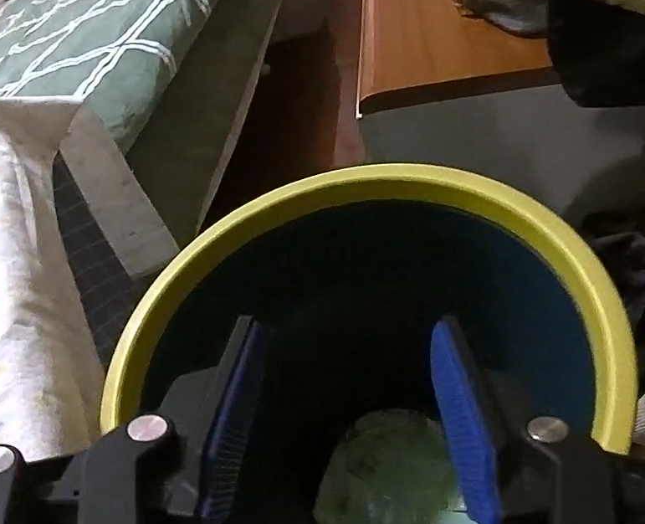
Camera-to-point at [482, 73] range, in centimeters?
Close to 51.1 centimeters.
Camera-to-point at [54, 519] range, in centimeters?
Close to 6.8 centimeters.
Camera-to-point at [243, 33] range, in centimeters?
Close to 134.2 centimeters.
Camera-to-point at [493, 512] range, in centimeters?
Close to 6.7 centimeters.
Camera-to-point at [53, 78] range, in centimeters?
Close to 92.5 centimeters.
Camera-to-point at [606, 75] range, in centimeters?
Close to 30.1 centimeters.
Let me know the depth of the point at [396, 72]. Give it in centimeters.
About 56.0 centimeters from the camera.
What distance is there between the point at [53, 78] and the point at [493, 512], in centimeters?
Close to 112.2 centimeters.
